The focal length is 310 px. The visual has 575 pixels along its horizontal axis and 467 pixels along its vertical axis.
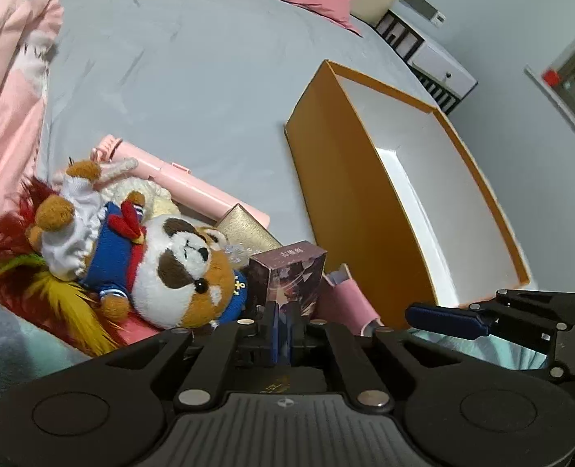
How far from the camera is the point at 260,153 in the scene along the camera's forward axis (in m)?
0.356

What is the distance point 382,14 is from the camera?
1174 mm

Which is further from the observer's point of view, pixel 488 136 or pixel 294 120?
pixel 488 136

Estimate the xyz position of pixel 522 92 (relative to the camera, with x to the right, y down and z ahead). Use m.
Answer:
(1.216, -0.732, 1.093)

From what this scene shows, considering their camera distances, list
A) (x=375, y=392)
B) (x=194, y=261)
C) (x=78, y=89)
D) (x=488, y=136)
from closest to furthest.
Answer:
(x=375, y=392) < (x=194, y=261) < (x=78, y=89) < (x=488, y=136)

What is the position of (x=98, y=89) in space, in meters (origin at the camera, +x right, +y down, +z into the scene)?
(-0.237, -0.182, 0.297)

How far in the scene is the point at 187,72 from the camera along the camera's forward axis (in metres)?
0.384

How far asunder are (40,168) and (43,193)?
7.6 centimetres

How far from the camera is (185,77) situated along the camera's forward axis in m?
0.375

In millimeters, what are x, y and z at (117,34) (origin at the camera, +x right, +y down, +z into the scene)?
(-286, -336, 371)

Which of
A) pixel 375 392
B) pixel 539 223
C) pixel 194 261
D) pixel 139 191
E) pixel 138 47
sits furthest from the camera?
pixel 539 223

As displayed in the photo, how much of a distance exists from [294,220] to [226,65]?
30.2cm

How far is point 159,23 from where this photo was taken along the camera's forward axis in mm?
439

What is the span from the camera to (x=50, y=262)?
4.29 inches

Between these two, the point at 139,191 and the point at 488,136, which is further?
the point at 488,136

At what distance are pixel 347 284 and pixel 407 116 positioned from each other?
0.323 m

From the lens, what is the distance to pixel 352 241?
265 mm

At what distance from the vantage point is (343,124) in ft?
0.894

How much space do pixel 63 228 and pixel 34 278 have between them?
4.2 cm

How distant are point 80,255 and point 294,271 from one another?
0.136 meters

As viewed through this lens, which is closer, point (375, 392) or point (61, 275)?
point (375, 392)

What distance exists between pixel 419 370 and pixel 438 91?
5.329 feet

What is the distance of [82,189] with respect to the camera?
4.79 inches
